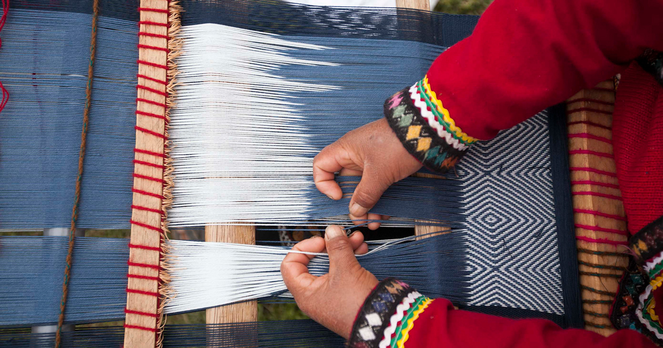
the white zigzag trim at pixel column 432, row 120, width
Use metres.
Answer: approx. 0.009 m
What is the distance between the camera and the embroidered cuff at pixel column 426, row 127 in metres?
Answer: approx. 0.509 m
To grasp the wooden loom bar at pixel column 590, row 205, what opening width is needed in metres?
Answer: approx. 0.055 m
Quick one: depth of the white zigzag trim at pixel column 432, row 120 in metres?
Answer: approx. 0.505 m
